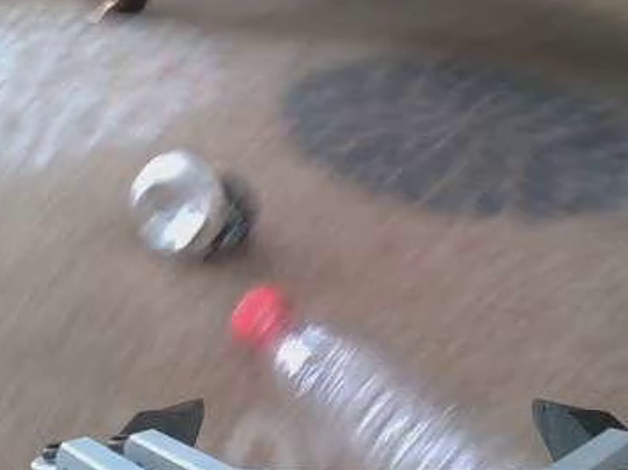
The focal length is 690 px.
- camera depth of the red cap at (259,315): 36.7 cm
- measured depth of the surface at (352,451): 34.7 cm
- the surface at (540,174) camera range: 61.3 cm
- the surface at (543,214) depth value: 55.4 cm
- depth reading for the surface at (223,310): 43.0 cm
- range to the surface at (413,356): 40.7 cm
